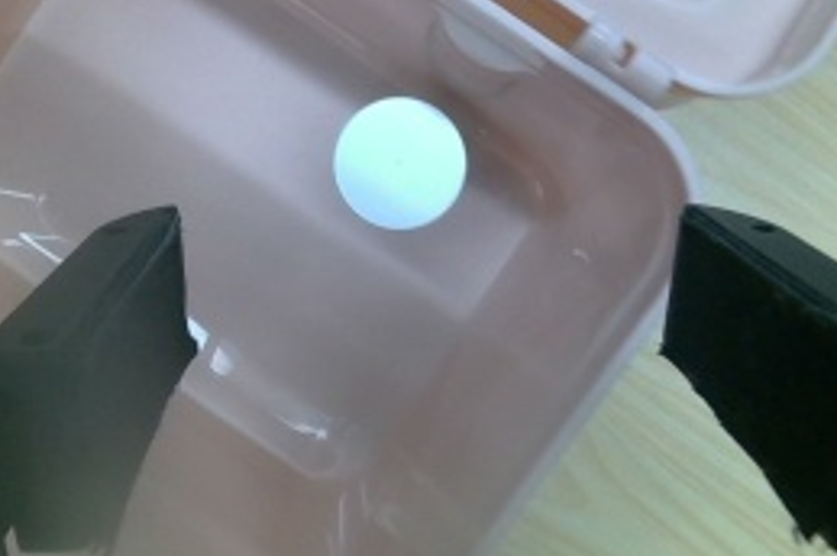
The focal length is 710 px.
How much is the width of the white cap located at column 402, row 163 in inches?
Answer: 1.6 inches
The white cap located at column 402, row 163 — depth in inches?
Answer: 8.3 inches
